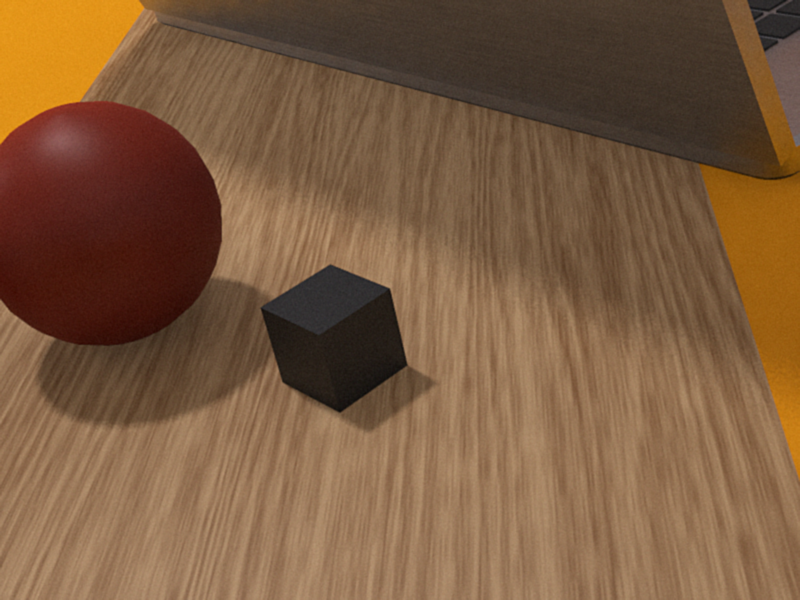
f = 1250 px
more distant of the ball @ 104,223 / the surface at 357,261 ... the surface at 357,261
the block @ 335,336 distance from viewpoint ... 30cm
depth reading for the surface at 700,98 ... 35cm
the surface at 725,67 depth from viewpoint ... 33cm
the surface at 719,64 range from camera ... 33cm
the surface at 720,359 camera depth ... 29cm
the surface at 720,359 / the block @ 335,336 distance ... 9cm
